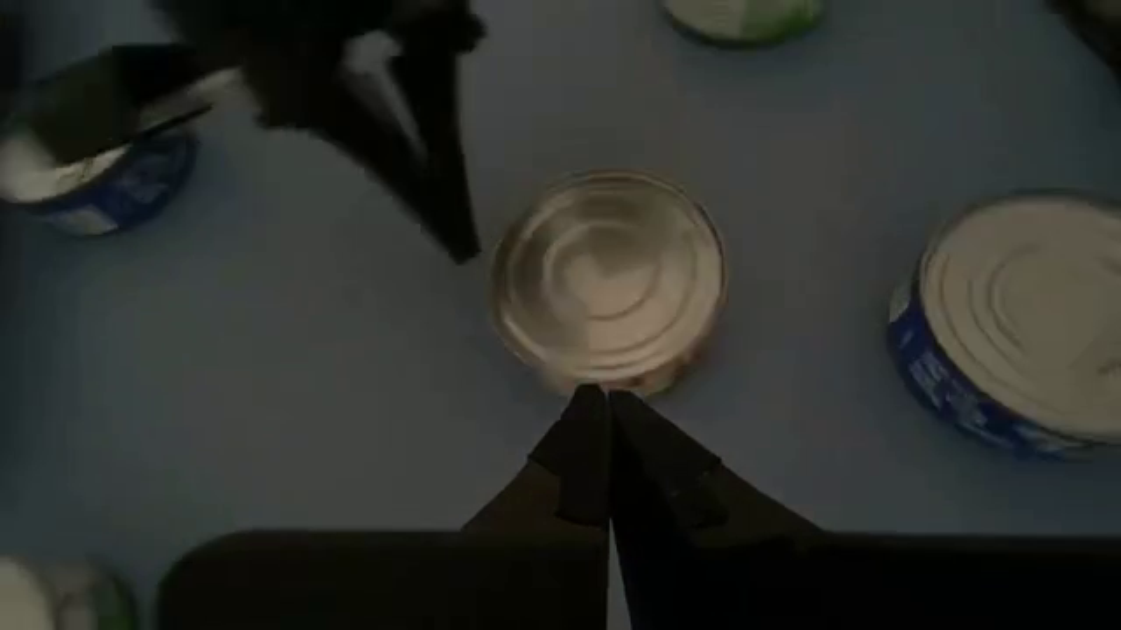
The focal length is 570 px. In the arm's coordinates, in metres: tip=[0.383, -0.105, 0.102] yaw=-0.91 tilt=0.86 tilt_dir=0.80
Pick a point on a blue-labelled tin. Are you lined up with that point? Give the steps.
Blue-labelled tin: at (1006, 305)
Spot straight below the gripper: (640, 513)
Gap right in the image ≈ 0.119 m
Gap up in the image ≈ 0.053 m
Image right, in the arm's axes = (cos(yaw), sin(yaw)) = (cos(-0.91), sin(-0.91)) = (0.614, -0.790)
Image up, in the arm's axes = (-sin(yaw), cos(yaw)) = (0.790, 0.614)
Move = gap right × image right + gap up × image up = 0.119 × (0.614, -0.790) + 0.053 × (0.790, 0.614) = (0.115, -0.061) m
New position = tip + move = (0.383, -0.105) + (0.115, -0.061) = (0.498, -0.166) m
Length of the move = √(0.115² + (-0.061)²) = 0.130 m
Lined up (within 0.02 m)? 0.130 ≥ 0.02, so no
